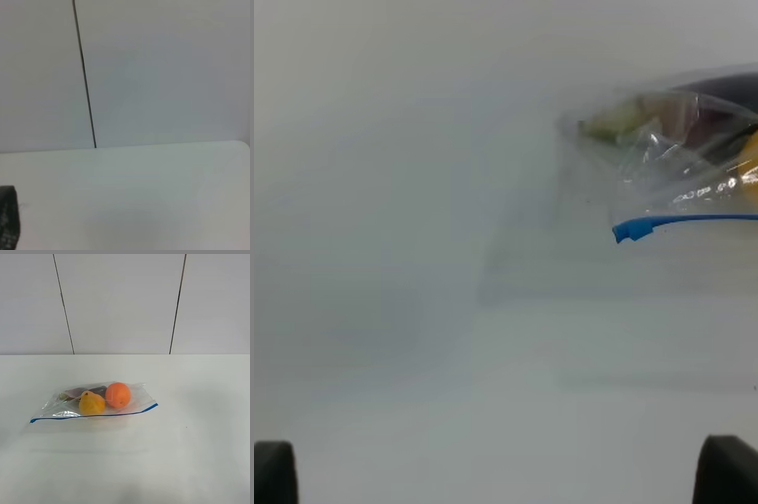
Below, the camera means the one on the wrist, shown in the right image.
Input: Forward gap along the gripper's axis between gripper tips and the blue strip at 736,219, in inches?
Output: About 10.6 inches.
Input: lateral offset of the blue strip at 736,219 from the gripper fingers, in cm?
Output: Right 16.1 centimetres.
